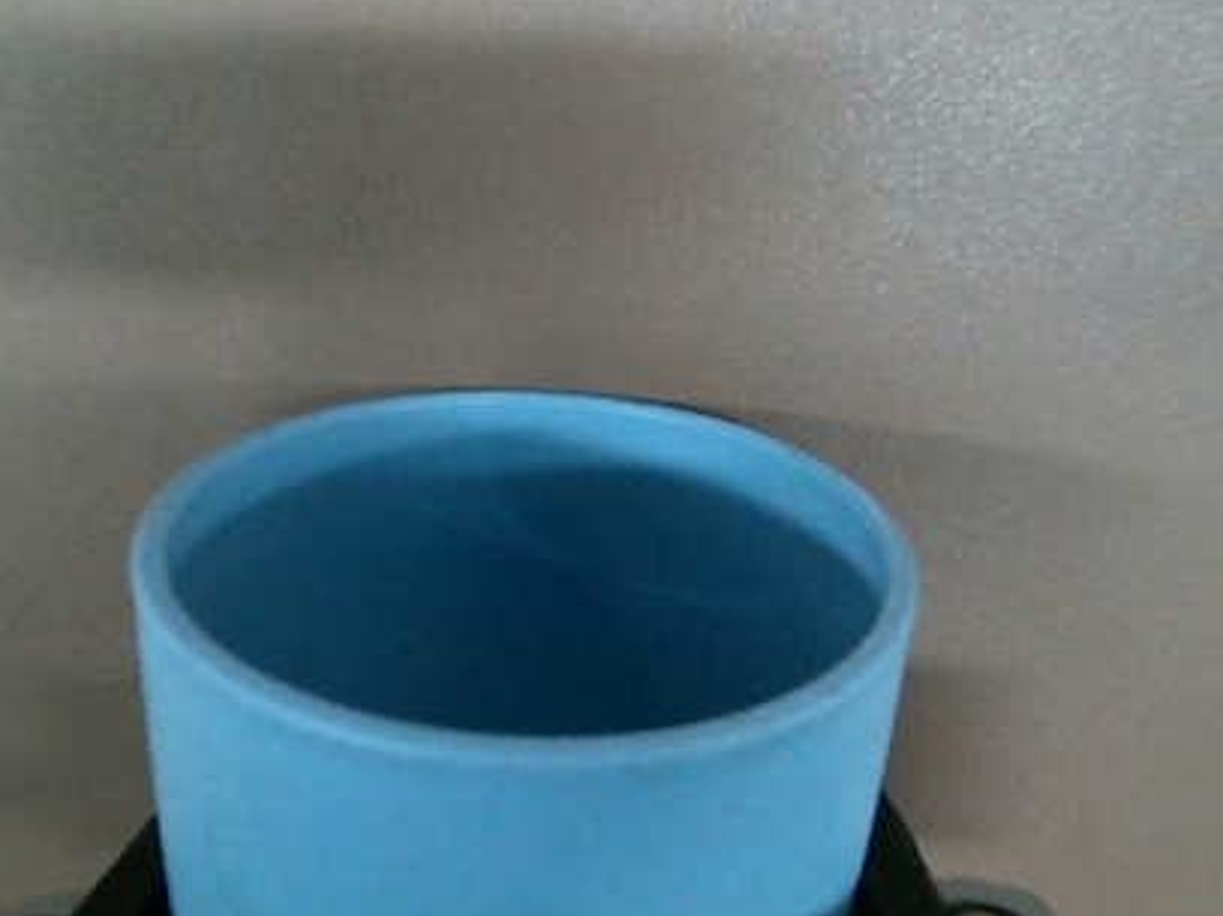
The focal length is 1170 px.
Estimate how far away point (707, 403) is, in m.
0.152
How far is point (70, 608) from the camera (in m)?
0.166
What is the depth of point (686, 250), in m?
0.148
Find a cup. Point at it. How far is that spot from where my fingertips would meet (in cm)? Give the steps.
Where the fingertips would meet: at (532, 794), depth ≈ 16.4 cm
Cup: at (524, 674), depth ≈ 15.9 cm
Ahead = object depth - fingertip depth = 15.9 - 16.4 = -0.5 cm
Right of the fingertips ≈ -0.1 cm
Down from the fingertips ≈ -1.8 cm
Distance = √(ahead² + right² + down²) = √((-0.5)² + (-0.1)² + (-1.8)²) = 1.9 cm
